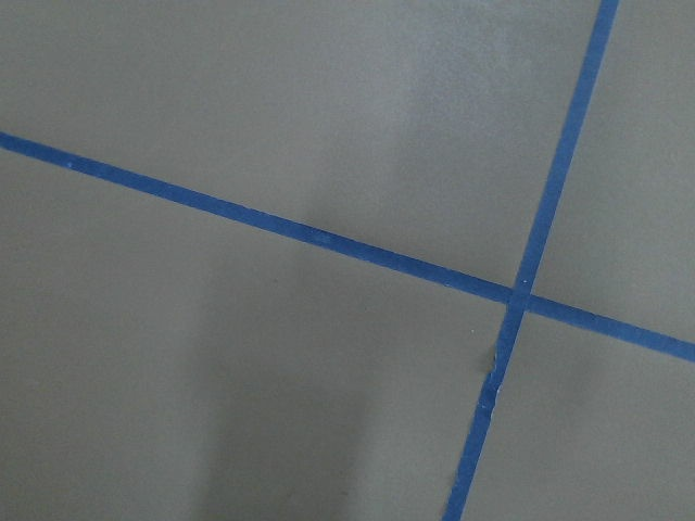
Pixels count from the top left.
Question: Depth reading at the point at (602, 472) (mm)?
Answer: Maybe 284 mm.

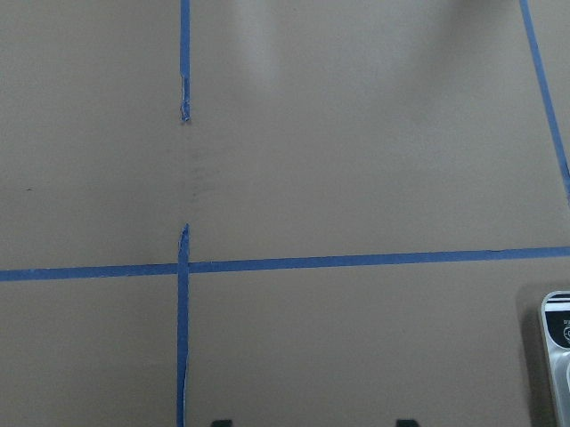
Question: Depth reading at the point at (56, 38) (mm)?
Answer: Maybe 434 mm.

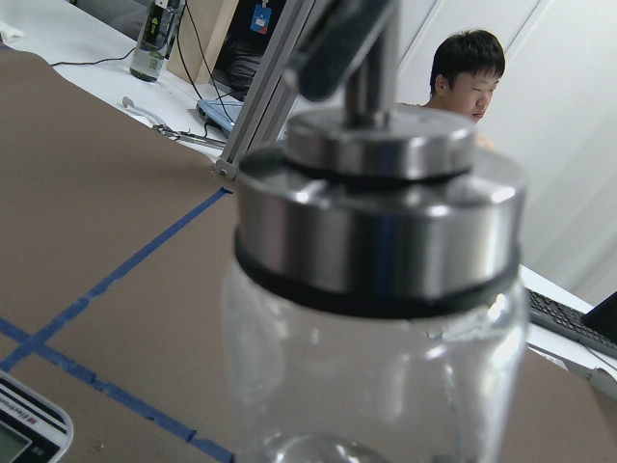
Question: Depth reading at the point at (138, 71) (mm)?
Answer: Maybe 1105 mm.

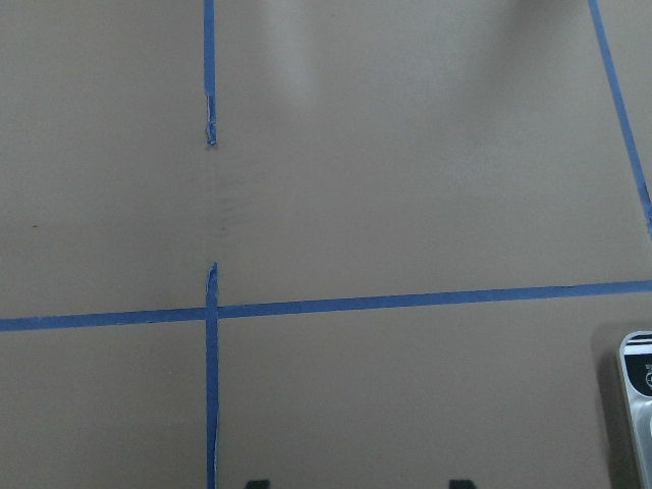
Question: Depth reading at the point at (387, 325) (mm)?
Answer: Maybe 395 mm.

